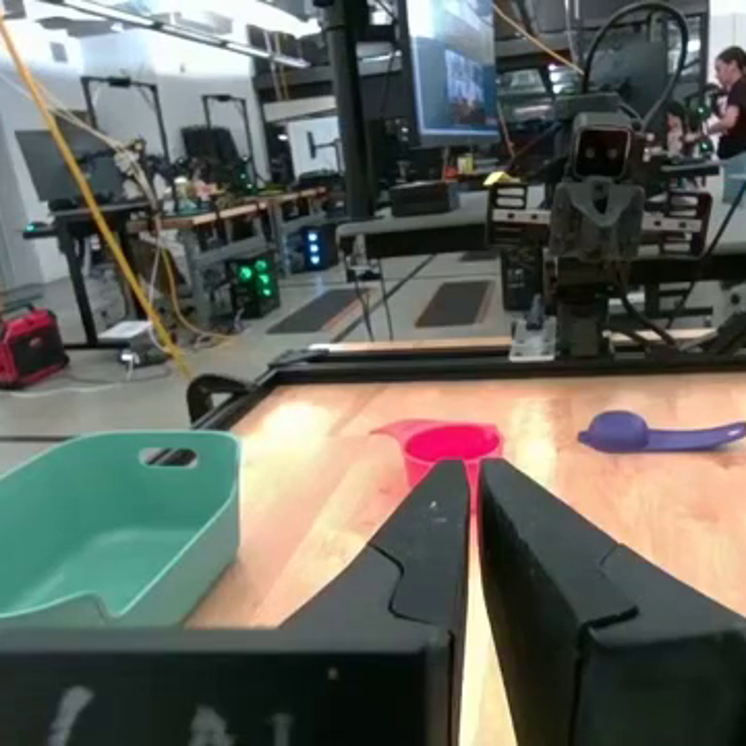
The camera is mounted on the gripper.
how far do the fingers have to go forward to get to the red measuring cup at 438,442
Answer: 36.9 centimetres
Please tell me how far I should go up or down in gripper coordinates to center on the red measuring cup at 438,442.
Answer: down 16.5 centimetres
